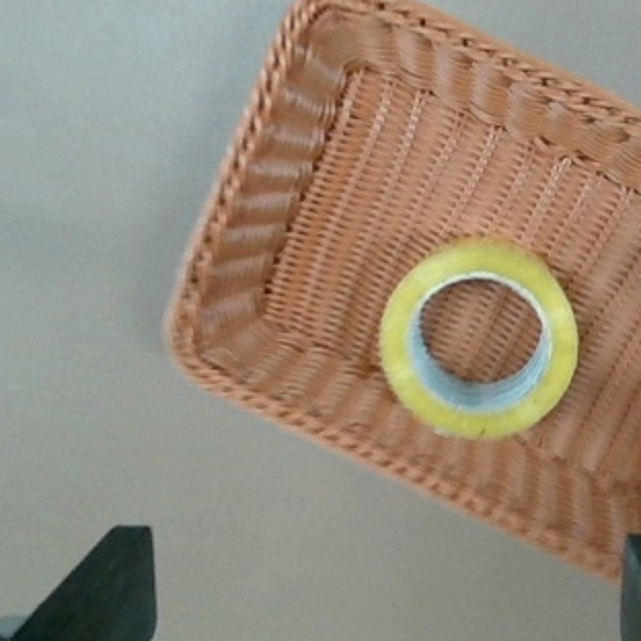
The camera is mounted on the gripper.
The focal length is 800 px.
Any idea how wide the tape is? 113mm
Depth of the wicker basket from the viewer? 486mm
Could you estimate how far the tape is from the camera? 466mm
